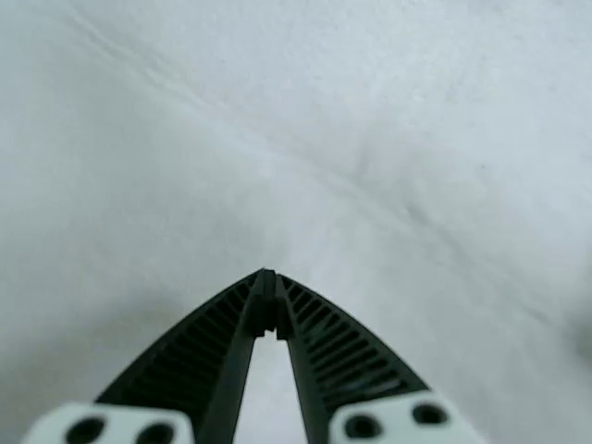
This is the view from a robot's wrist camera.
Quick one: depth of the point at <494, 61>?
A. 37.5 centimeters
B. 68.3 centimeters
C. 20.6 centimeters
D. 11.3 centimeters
C. 20.6 centimeters
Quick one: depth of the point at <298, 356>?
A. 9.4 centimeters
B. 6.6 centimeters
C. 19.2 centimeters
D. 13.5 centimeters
A. 9.4 centimeters
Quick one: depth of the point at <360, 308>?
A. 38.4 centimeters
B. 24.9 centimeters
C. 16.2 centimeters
C. 16.2 centimeters
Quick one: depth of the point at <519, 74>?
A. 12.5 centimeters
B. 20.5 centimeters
B. 20.5 centimeters
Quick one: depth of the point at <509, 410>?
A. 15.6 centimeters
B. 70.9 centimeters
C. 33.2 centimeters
A. 15.6 centimeters
